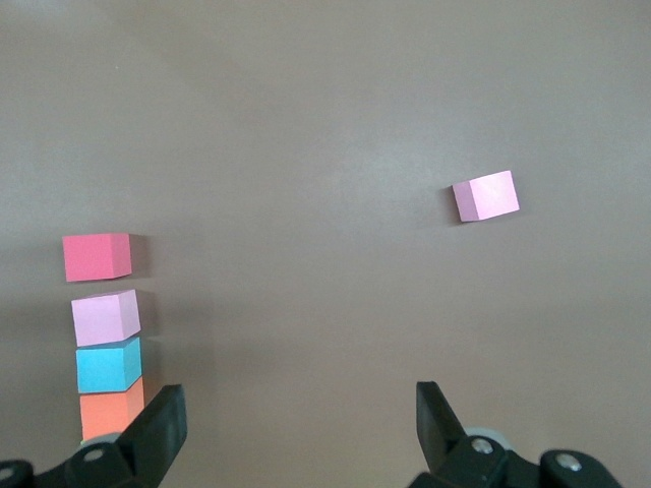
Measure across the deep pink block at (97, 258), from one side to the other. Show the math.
Real span ≈ 6.0 cm
Edge pixels: (95, 233), (99, 279)
Span in the image = √((99 - 95)² + (279 - 233)²) = 46 px
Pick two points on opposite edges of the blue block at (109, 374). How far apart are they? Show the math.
Real span ≈ 6.3 cm
Edge pixels: (108, 344), (110, 392)
Span in the image = √((110 - 108)² + (392 - 344)²) = 48 px
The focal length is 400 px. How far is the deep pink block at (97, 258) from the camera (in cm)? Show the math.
Distance from the camera = focal length × real span / span in the image = 400 × 6.0 / 46 = 52.2 cm
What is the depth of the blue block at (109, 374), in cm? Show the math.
Distance from the camera = focal length × real span / span in the image = 400 × 6.3 / 48 = 52.5 cm
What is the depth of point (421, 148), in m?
0.604
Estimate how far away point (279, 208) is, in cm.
58.8
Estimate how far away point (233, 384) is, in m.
0.592
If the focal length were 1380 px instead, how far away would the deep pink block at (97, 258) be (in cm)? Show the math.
Distance from the camera = focal length × real span / span in the image = 1380 × 6.0 / 46 = 180.0 cm
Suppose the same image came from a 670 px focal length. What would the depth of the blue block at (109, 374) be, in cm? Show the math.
Distance from the camera = focal length × real span / span in the image = 670 × 6.3 / 48 = 87.9 cm
